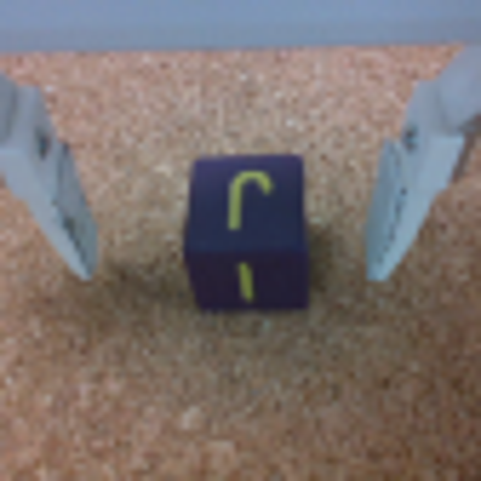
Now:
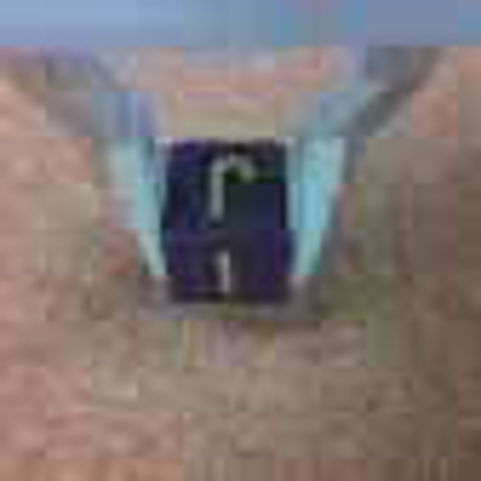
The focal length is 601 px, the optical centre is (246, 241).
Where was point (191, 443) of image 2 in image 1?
[184, 348]
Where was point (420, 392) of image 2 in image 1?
[436, 394]
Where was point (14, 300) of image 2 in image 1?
[88, 167]
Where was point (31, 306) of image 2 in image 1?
[100, 177]
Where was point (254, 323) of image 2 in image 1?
hidden
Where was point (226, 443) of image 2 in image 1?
[216, 361]
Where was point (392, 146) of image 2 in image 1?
out of view
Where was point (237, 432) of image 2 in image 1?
[231, 356]
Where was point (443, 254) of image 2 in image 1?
out of view
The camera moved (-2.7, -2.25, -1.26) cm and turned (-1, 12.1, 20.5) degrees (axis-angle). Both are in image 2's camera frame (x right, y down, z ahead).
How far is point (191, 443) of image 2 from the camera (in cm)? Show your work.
Same point in image 1: (184, 348)
Lens distortion: small
Corrected for the turn = (184, 348) rotated by (1, -12.1, -20.5) degrees = (96, 380)
Parallax in x = 96 - 191 = -95 px
Pixels from centre = 96 - 246 = -150 px
Depth = (focal length · move right - pixels from centre · move ahead) / parallax = (601 · (-2.7) - (-150) · (-1.26)) / (-95) = (-1622.7 - 189) / (-95) = -1811.7 / (-95) = 19.1 cm
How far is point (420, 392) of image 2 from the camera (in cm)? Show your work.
Same point in image 1: (436, 394)
Lens distortion: small
Corrected for the turn = (436, 394) rotated by (1, -12.1, -20.5) degrees = (342, 325)
Parallax in x = 342 - 420 = -78 px
Pixels from centre = 342 - 246 = 96 px
Depth = (focal length · move right - pixels from centre · move ahead) / parallax = (601 · (-2.7) - 96 · (-1.26)) / (-78) = (-1622.7 - (-120.96)) / (-78) = -1501.74 / (-78) = 19.3 cm
